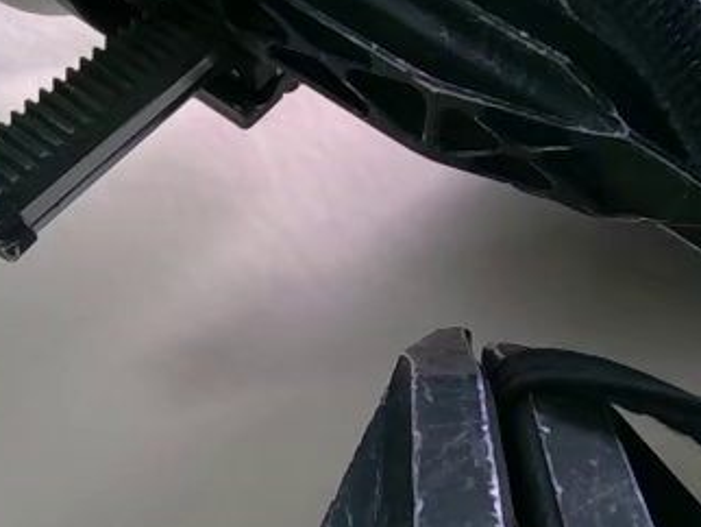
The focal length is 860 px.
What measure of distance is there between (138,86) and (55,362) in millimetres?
60

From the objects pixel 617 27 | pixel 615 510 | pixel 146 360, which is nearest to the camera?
pixel 615 510

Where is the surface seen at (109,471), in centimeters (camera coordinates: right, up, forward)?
(-3.9, -3.4, 14.4)

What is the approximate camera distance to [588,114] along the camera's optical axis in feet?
0.311

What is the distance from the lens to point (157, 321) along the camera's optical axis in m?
0.157

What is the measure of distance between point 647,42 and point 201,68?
0.207 feet

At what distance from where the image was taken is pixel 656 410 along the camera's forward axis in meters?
0.073

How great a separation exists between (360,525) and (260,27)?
0.074 meters

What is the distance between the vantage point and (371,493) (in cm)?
6.8

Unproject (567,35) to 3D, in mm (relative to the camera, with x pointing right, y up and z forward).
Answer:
(25, 26, 96)

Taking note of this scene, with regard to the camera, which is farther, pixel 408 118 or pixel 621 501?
pixel 408 118

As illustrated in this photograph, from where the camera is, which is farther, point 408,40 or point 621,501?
point 408,40

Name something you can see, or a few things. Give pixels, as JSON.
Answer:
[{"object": "black pull cord", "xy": [665, 397]}]

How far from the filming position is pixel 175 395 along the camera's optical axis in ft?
0.488

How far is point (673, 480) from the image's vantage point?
0.218 feet

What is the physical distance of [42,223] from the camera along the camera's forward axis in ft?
0.392

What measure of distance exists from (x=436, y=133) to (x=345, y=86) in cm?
1.5

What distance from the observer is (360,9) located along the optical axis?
0.105 m
